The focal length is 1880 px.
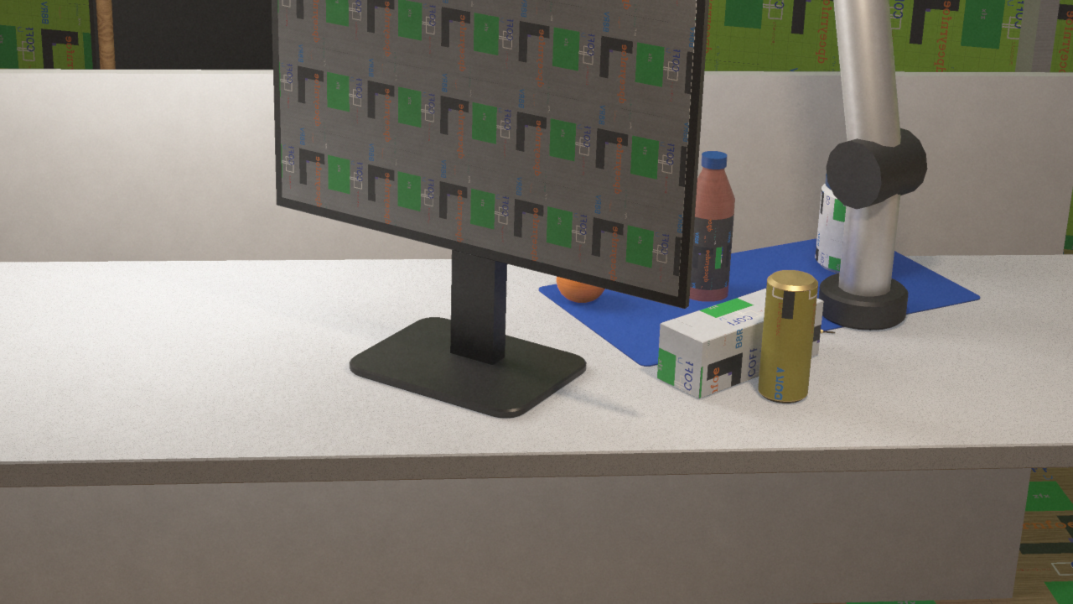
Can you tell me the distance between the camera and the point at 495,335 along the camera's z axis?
2023mm

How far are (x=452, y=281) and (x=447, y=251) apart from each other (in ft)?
2.205

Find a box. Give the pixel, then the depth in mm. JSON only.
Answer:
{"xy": [717, 345], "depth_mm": 1983}

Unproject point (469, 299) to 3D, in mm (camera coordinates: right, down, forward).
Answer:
(-72, -3, 2022)

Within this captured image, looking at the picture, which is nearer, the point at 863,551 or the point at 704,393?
the point at 704,393

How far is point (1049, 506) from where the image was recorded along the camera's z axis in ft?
10.854

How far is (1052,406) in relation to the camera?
2.004 metres

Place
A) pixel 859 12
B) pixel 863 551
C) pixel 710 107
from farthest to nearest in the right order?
pixel 863 551, pixel 710 107, pixel 859 12

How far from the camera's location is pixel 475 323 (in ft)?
6.652

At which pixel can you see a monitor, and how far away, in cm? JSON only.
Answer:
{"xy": [496, 161], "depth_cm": 193.3}

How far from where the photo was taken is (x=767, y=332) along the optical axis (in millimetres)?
1970

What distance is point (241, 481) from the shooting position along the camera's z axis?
1.848 metres

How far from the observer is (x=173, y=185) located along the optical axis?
8.592 ft

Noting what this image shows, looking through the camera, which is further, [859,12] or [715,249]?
[715,249]

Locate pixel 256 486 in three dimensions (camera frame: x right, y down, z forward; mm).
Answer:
(-418, 276, 2812)

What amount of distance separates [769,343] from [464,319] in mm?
328

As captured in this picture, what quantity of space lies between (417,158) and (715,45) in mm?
2622

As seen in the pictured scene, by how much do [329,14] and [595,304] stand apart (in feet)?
1.578

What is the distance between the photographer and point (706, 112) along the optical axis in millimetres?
2653
